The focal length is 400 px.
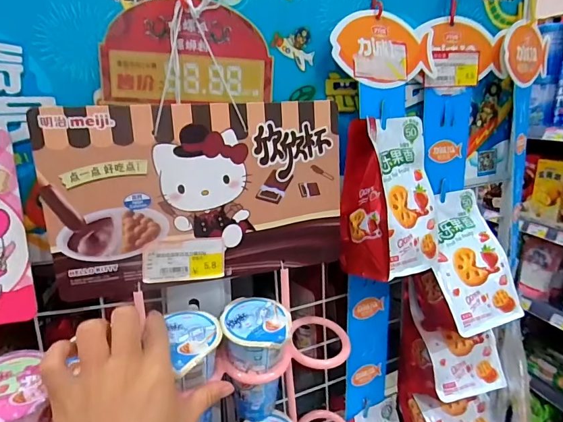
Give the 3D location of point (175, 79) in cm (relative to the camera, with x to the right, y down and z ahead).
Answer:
(-8.5, -10.6, 32.2)

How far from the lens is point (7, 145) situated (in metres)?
0.305

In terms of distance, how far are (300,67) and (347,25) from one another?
5.7cm

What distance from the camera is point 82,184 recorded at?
31.4 centimetres

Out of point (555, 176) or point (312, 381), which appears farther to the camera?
point (555, 176)

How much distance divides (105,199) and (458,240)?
1.206 ft

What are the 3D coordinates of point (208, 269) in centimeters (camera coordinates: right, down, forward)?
(-6.6, 5.3, 35.8)

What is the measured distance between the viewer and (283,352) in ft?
1.235

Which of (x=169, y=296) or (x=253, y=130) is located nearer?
(x=253, y=130)

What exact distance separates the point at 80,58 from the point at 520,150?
18.89 inches

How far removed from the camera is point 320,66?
1.257 ft

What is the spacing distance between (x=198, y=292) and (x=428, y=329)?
0.862 ft

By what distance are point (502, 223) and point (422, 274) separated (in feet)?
0.541

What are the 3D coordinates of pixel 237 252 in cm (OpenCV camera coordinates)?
(-4.0, 3.8, 36.4)

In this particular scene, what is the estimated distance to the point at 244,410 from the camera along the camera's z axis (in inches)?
15.76

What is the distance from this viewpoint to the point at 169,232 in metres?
0.341

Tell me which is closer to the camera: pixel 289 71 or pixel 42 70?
pixel 42 70

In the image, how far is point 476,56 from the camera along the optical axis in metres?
0.437

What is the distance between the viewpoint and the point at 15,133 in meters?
0.315

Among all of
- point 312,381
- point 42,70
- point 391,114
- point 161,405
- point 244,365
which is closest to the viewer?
point 161,405

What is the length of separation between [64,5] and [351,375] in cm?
45.4

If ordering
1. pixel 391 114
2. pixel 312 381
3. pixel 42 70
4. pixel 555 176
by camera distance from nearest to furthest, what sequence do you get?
pixel 42 70 → pixel 391 114 → pixel 312 381 → pixel 555 176

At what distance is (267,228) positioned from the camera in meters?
0.367
